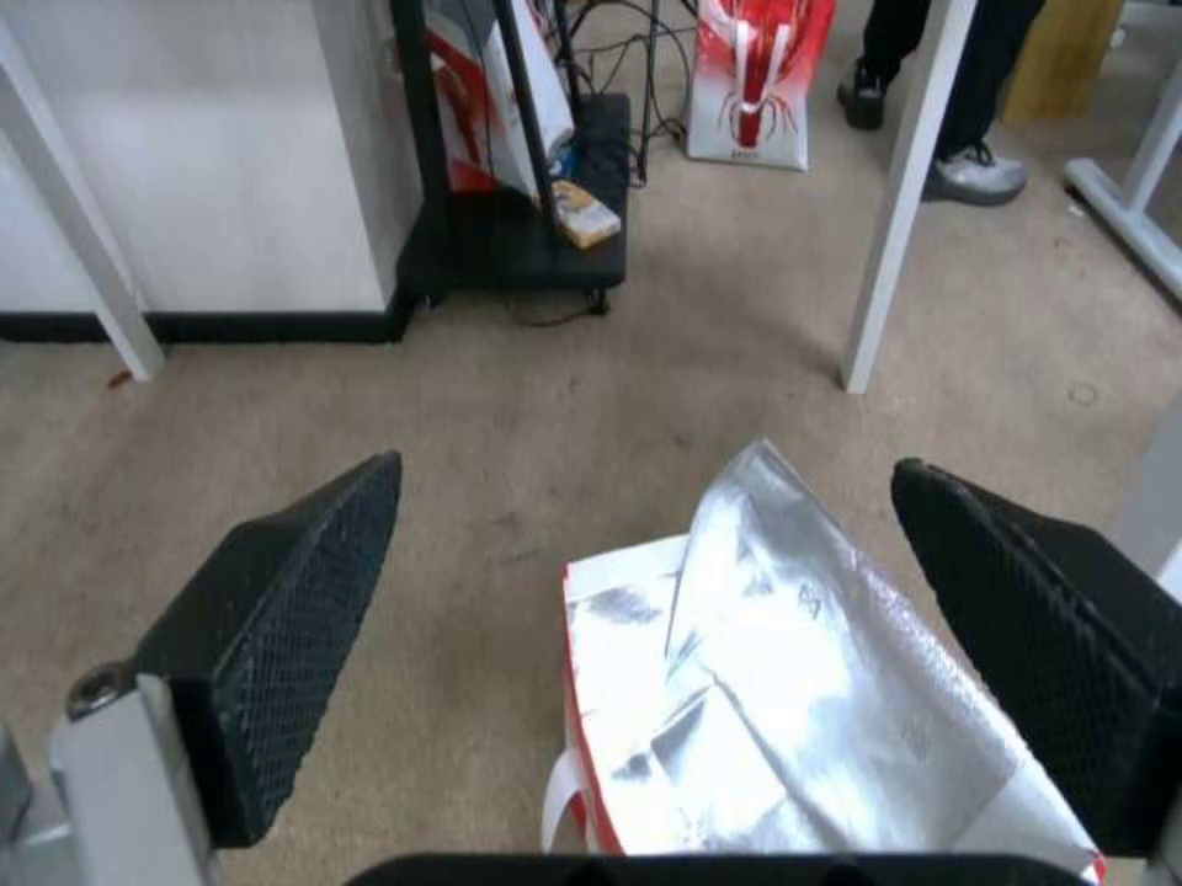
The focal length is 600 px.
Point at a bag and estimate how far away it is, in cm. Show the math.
Position in the image: (761, 47)
Endpoints: (693, 71), (810, 84)
Size in pixels = sqrt((810 - 693)^2 + (84 - 71)^2) = 118 px
Physical size: about 25.6 cm
Distance from the camera = focal length * physical size / size in pixels = 600 * 25.6 / 118 = 130.2 cm
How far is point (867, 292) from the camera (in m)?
0.873
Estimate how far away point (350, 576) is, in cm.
9.3
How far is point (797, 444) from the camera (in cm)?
89.8
